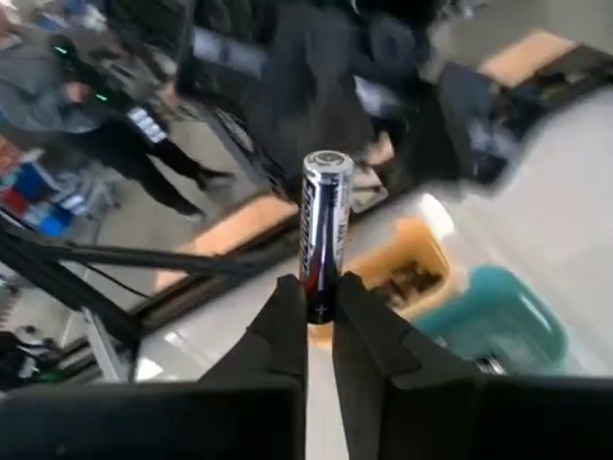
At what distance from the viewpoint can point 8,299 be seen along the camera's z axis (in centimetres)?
318.5

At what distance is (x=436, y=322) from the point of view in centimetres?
38.6

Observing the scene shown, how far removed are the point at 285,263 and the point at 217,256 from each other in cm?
9.8

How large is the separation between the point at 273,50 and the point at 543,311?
27.1 cm

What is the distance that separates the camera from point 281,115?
0.19 metres

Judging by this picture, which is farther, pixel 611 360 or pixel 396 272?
pixel 396 272

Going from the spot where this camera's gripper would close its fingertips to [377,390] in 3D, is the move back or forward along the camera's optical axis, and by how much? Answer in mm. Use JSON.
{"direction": "back", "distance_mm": 43}

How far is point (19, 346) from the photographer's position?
2.268 ft

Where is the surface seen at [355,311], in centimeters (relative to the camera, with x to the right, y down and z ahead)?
(1.0, 1.6, 8.3)

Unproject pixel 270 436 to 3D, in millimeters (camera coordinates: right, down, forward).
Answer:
(-3, 18, 35)

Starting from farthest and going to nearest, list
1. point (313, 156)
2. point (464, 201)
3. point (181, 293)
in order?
point (181, 293) → point (464, 201) → point (313, 156)

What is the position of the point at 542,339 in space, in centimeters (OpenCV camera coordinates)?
(18.5, 8.6, 34.1)

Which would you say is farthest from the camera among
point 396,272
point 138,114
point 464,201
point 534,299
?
point 138,114

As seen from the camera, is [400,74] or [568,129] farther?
[568,129]

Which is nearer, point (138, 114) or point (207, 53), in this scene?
point (207, 53)

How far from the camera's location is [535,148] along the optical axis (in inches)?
19.80

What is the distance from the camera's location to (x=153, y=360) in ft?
1.97

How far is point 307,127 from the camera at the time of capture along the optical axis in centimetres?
19.4

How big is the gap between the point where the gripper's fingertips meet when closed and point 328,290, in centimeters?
1.0

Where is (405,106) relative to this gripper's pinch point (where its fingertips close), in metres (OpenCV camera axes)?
(0.046, -0.079, 0.097)

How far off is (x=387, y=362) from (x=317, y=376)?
408 millimetres

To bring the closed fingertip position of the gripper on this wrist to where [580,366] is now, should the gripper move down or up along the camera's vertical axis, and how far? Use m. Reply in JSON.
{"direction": "down", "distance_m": 0.088}

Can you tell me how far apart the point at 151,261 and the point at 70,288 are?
125mm

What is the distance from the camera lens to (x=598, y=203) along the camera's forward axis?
419 mm

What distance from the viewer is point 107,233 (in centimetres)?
316.0

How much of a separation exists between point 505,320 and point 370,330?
34.7 cm

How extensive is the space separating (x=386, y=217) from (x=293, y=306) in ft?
1.58
